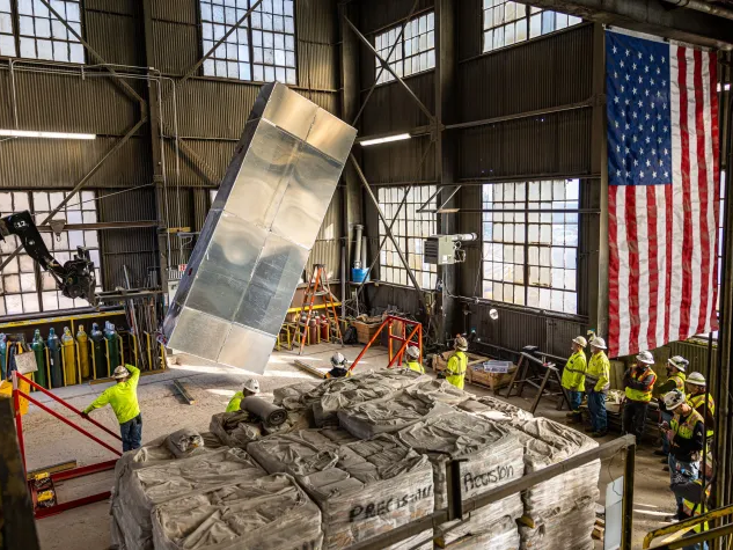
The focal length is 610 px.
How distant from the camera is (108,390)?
9718mm

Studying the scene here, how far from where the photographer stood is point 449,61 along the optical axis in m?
16.8

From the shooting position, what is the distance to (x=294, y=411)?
7617 mm

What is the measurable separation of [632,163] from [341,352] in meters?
12.4

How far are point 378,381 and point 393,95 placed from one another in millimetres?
13162

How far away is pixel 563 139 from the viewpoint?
14.0m

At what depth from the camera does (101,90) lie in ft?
55.9

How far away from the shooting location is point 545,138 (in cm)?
1449

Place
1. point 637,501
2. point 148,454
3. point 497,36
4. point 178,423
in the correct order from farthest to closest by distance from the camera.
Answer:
1. point 497,36
2. point 178,423
3. point 637,501
4. point 148,454

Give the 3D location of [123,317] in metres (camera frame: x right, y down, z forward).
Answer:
(-6.88, 1.21, 17.49)

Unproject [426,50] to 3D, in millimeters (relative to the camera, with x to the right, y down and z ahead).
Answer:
(1753, -6524, 17693)

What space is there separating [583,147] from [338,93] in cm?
996

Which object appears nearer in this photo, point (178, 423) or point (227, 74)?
point (178, 423)

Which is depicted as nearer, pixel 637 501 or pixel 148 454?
pixel 148 454

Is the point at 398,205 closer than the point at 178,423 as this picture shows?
No

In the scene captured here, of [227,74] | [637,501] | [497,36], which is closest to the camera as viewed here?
[637,501]

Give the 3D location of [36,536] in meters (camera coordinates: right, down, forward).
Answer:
(-1.00, 0.79, 1.87)

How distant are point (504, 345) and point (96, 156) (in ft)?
40.3

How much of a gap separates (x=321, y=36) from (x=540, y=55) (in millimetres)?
8712

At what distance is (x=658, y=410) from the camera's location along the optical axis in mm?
10928

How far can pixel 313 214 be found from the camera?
1141 cm

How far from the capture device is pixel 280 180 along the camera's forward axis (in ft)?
35.9

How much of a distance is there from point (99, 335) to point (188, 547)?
12.6 meters
